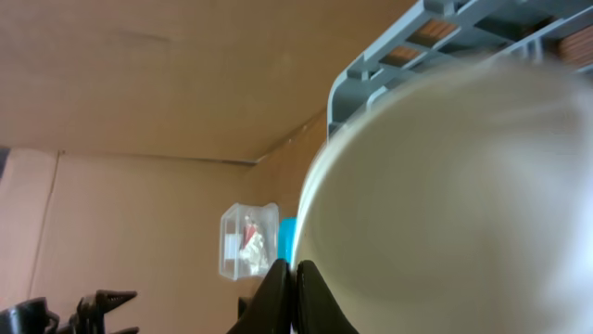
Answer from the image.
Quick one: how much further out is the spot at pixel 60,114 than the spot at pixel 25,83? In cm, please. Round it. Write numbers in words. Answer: Twelve centimetres
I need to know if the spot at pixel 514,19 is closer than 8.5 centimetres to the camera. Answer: No
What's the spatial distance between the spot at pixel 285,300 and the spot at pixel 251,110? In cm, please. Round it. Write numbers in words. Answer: Fifty-two centimetres
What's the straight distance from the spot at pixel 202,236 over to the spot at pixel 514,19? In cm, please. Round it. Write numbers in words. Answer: Ninety-six centimetres
